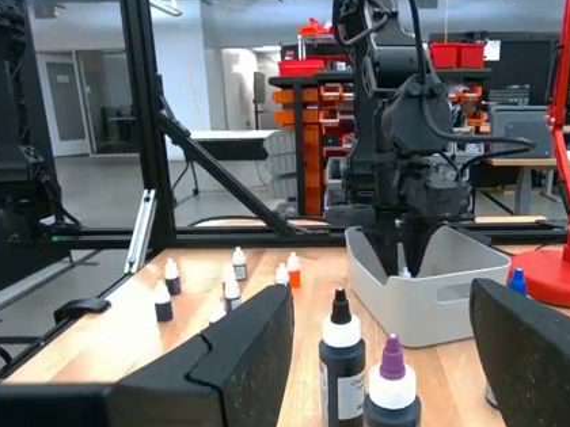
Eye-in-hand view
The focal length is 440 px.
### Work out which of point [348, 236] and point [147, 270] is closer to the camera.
Point [348, 236]

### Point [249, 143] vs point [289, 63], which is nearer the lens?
Point [289, 63]

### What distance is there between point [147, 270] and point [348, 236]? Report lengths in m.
0.33 meters

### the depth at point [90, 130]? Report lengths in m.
5.36 meters

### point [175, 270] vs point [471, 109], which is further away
Point [471, 109]

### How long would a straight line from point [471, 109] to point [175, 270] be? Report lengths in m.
2.10 meters

